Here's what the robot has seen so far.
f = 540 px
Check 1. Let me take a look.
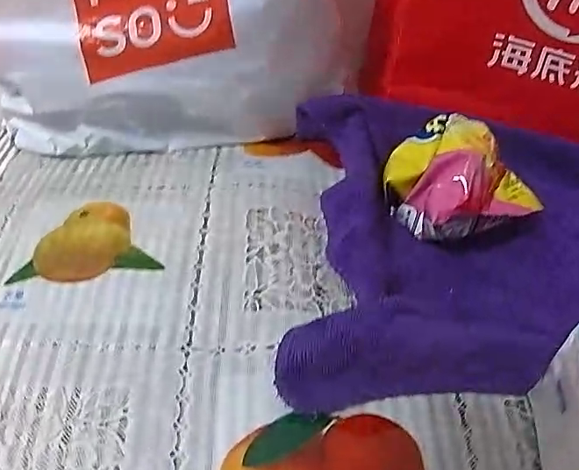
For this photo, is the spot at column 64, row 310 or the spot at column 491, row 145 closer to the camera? The spot at column 64, row 310, by the look of it.
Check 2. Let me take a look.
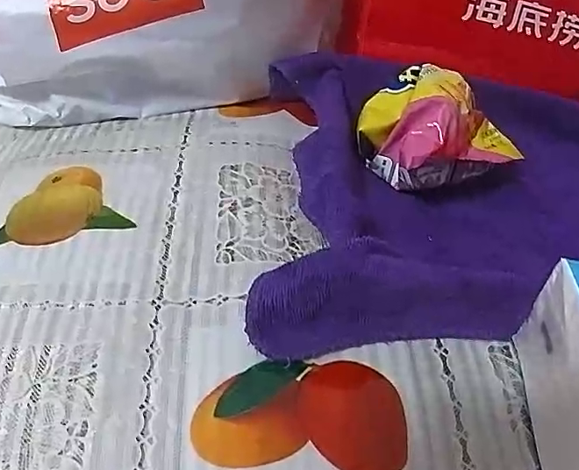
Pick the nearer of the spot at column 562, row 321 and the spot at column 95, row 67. The spot at column 562, row 321.
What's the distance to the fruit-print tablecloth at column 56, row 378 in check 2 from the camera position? 20.0 centimeters or so.
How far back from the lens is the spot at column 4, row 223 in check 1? 29.8 centimeters or so.
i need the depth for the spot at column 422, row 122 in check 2 Roughly 27.2 centimeters.
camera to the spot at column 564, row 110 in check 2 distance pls The spot at column 564, row 110 in check 2 sits about 36.7 centimeters away.
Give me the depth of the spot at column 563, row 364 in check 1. Estimated at 20.1 centimeters.
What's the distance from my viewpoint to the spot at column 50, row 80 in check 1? About 30.7 centimeters from the camera.
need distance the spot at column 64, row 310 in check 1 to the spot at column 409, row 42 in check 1 Looks like 26.9 centimeters.
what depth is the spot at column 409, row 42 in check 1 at 34.5 centimeters.
